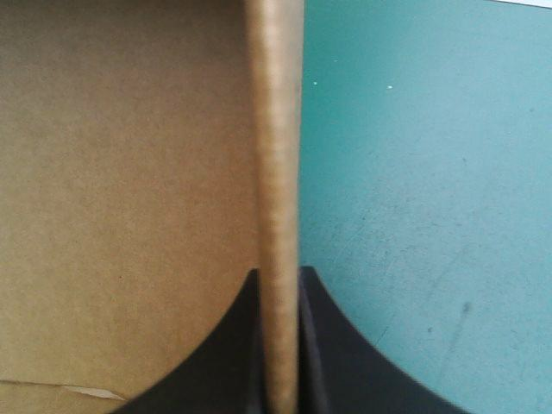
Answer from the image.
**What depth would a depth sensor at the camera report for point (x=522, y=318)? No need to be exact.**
Somewhere near 366 mm.

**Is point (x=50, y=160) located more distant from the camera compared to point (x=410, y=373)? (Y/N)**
N

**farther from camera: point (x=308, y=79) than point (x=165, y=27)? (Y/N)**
Y

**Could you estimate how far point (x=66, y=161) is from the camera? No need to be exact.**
Maybe 163 mm.

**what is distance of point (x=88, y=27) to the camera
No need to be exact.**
About 153 mm.

